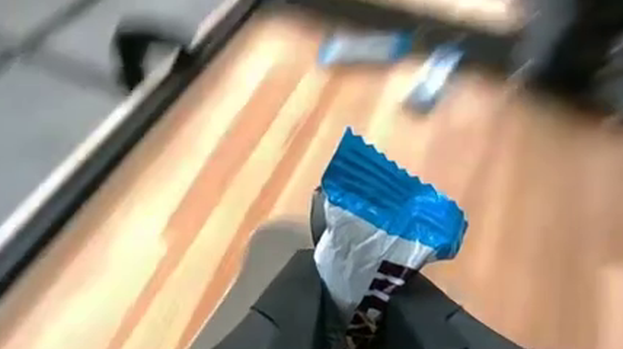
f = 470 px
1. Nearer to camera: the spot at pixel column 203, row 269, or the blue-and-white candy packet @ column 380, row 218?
Between the spot at pixel column 203, row 269 and the blue-and-white candy packet @ column 380, row 218, the lens is nearest to the blue-and-white candy packet @ column 380, row 218.
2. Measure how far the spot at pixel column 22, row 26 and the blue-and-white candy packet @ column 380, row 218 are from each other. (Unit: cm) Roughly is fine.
The actual distance between the spot at pixel column 22, row 26 and the blue-and-white candy packet @ column 380, row 218 is close to 237 cm.
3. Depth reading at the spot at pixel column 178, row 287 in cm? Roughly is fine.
The spot at pixel column 178, row 287 lies at roughly 34 cm from the camera.
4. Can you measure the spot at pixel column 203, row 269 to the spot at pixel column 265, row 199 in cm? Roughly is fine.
The distance from the spot at pixel column 203, row 269 to the spot at pixel column 265, row 199 is 8 cm.
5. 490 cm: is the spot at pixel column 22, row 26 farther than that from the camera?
no
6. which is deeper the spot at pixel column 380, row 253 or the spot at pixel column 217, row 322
Of the two, the spot at pixel column 380, row 253 and the spot at pixel column 217, row 322, the farther is the spot at pixel column 217, row 322.
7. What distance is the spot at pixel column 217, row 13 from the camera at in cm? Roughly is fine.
Relative to the camera, the spot at pixel column 217, row 13 sits at a depth of 55 cm.
